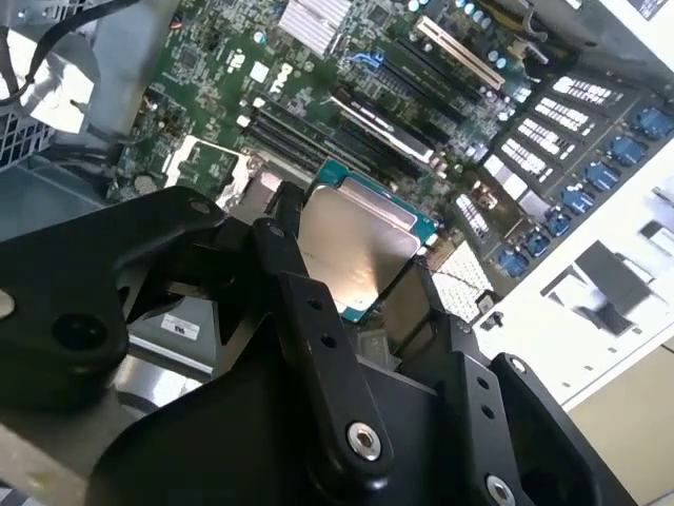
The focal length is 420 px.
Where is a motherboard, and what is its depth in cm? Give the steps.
Position in the image: (398, 90)
Edges: (146, 94), (515, 111)
Apparent size = √((515 − 146)² + (111 − 94)²) = 369 px
Actual size ≈ 32.2 cm
Distance = focal length × actual size ÷ apparent size = 420 × 32.2 ÷ 369 = 36.7 cm
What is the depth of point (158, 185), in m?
0.399
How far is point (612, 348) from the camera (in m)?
0.556
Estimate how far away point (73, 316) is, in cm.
6.3
